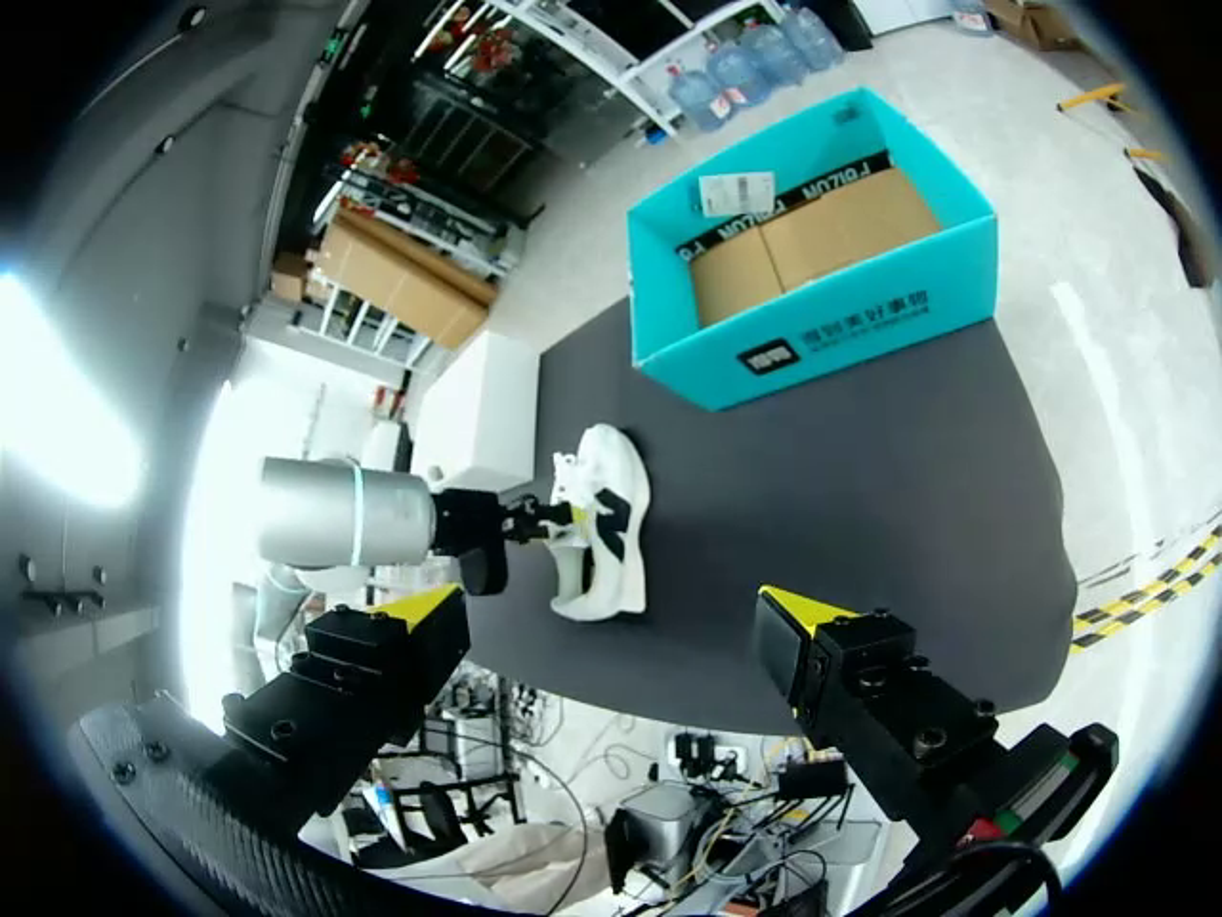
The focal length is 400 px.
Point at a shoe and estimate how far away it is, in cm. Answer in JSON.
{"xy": [600, 482], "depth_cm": 54.9}
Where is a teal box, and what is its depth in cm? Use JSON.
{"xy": [927, 287], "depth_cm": 26.4}
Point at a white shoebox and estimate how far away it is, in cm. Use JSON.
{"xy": [478, 411], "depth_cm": 73.5}
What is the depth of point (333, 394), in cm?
401.9
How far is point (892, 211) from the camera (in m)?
0.37
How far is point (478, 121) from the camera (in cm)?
364.9
